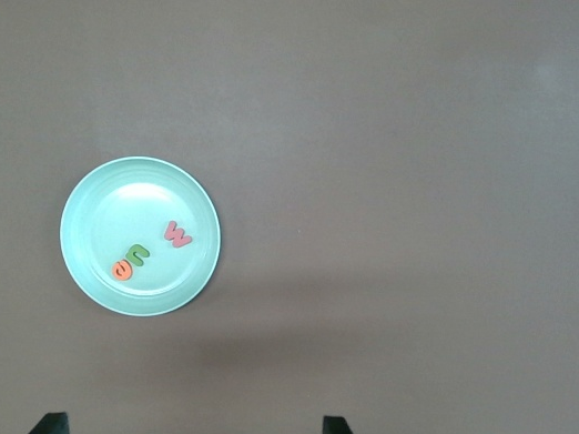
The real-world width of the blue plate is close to 19.6 cm.
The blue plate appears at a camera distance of 55.1 cm.
